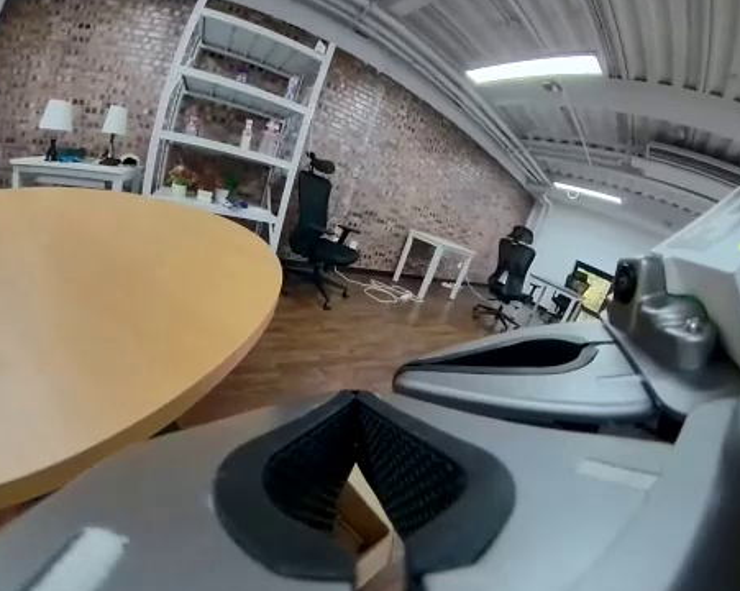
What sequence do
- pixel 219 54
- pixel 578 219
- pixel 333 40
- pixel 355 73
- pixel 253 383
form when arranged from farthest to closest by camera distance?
1. pixel 578 219
2. pixel 355 73
3. pixel 333 40
4. pixel 219 54
5. pixel 253 383

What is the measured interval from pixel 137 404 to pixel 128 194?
929mm

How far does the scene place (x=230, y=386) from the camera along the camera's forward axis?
3.214 feet

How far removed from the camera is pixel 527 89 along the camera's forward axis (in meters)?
1.91

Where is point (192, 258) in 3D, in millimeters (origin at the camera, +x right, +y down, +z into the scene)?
(-297, -57, 351)

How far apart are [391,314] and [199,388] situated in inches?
86.23

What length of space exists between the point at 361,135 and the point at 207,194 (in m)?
1.73

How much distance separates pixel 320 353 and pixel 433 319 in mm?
1482

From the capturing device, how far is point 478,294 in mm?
4265

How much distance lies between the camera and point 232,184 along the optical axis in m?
1.59

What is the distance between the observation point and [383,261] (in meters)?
3.28

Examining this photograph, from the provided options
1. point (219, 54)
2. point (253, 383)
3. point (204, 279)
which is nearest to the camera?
point (204, 279)

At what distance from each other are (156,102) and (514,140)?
4.33 meters

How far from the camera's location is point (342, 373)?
4.439ft

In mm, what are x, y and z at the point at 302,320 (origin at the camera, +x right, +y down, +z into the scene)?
(-472, 185, 1702)

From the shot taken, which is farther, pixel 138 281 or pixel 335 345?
pixel 335 345

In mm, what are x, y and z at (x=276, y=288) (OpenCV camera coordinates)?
(-141, -10, 357)

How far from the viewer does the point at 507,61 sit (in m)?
1.82

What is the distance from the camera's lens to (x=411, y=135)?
8.562ft

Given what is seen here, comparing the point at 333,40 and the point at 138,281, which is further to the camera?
the point at 333,40

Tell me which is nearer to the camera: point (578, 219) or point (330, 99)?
point (330, 99)

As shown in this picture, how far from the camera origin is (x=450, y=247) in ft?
9.30

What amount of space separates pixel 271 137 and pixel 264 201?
701 millimetres
